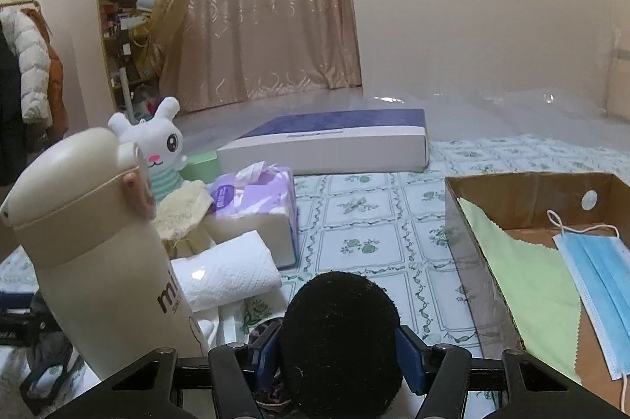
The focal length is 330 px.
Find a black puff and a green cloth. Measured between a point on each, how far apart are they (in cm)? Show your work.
Black puff: pixel (341, 371), depth ≈ 11.4 cm
Green cloth: pixel (531, 274), depth ≈ 24.6 cm
Difference across the image ≈ 16.8 cm
Depth difference = 24.6 − 11.4 = 13.2 cm
Total distance = √(difference across the image² + depth difference²) = √(16.8² + 13.2²) = 21.4 cm
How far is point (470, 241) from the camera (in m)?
0.212
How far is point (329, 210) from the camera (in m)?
0.396
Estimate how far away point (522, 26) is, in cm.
93.7
